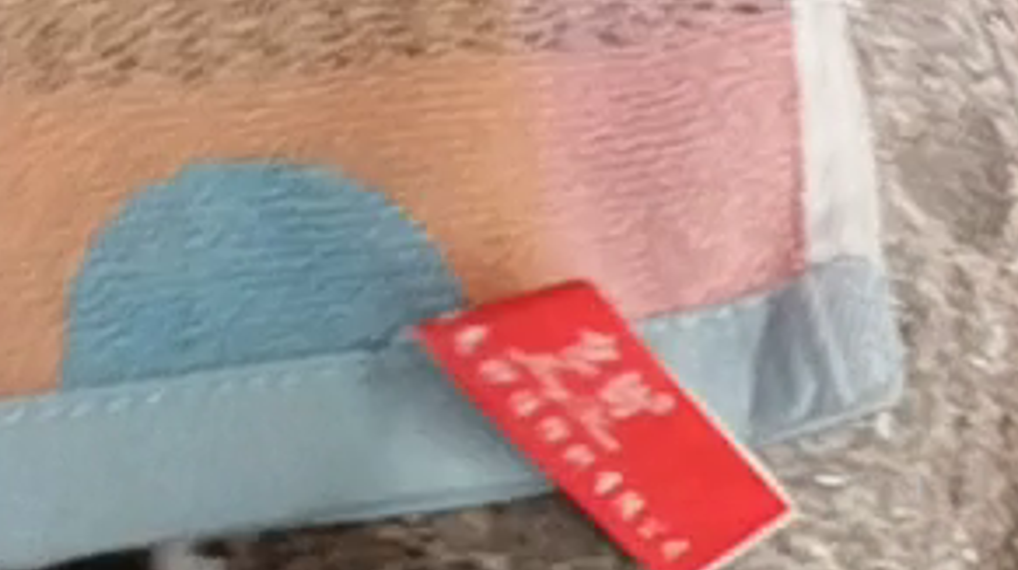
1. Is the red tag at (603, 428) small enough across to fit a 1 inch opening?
Yes
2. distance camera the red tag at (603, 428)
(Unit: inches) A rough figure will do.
~4 inches
